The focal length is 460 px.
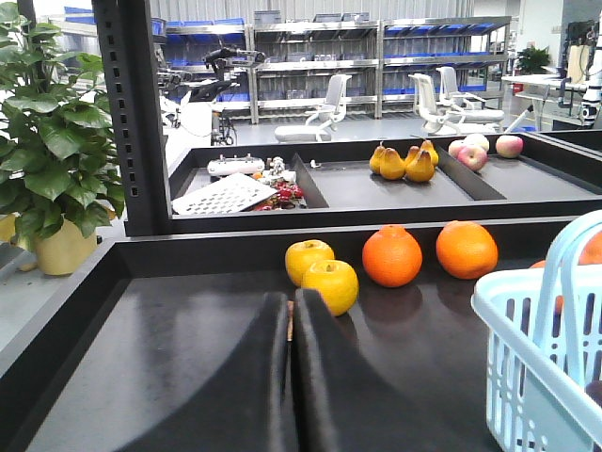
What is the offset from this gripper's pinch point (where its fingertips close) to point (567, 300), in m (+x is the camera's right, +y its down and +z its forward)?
(0.187, 0.034, 0.198)

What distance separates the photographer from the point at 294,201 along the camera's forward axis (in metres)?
1.151

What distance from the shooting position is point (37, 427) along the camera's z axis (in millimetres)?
470

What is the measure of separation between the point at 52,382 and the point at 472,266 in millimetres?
589

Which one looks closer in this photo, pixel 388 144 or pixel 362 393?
pixel 362 393

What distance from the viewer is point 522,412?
37.3 cm

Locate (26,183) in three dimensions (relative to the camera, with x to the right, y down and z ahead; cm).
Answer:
(-105.7, -9.4, 188.8)

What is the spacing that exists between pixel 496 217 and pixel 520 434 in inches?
23.03

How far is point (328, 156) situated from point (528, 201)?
73.2 centimetres

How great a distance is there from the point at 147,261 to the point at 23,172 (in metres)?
1.484

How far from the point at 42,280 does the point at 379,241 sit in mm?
1975

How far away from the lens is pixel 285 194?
1151 mm

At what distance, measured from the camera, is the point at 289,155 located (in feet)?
4.992

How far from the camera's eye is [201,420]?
66mm

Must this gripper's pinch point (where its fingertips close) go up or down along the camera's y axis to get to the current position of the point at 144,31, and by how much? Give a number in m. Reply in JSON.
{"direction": "up", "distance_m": 0.307}

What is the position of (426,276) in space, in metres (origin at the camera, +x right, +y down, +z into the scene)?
(0.225, 0.115, 0.774)

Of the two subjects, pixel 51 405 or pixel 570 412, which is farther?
pixel 51 405

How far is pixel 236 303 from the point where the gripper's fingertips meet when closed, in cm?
60.0

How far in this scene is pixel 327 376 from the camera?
0.079 meters

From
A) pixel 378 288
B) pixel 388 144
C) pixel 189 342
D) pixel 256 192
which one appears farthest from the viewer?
pixel 388 144

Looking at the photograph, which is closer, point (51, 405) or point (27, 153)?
point (51, 405)

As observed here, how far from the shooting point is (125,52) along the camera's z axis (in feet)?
2.362

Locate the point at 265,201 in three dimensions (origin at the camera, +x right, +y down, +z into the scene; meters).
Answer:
(-0.058, -0.013, 1.081)

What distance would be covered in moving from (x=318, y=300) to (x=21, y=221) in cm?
224.4

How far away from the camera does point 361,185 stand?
4.209ft

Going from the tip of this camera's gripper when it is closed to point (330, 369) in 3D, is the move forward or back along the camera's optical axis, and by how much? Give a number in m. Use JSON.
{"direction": "back", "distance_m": 0.039}

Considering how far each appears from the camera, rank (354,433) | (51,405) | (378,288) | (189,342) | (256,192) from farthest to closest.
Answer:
(256,192), (378,288), (189,342), (51,405), (354,433)
